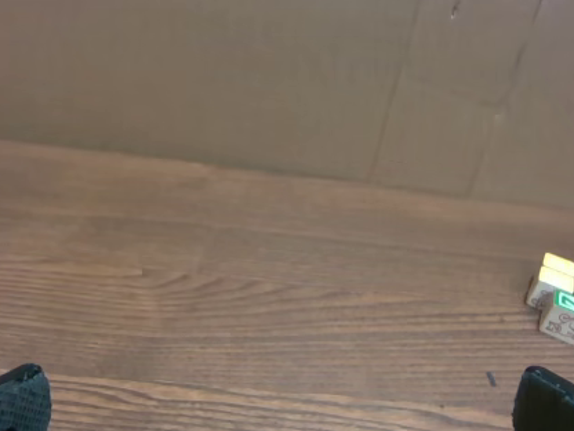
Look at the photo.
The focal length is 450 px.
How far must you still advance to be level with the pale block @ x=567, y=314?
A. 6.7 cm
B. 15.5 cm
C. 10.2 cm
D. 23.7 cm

D

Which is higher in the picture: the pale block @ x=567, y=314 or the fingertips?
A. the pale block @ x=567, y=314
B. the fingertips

A

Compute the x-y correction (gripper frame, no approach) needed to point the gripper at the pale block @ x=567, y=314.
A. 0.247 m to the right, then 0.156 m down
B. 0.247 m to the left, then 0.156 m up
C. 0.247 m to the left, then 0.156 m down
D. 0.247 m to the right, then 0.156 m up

A

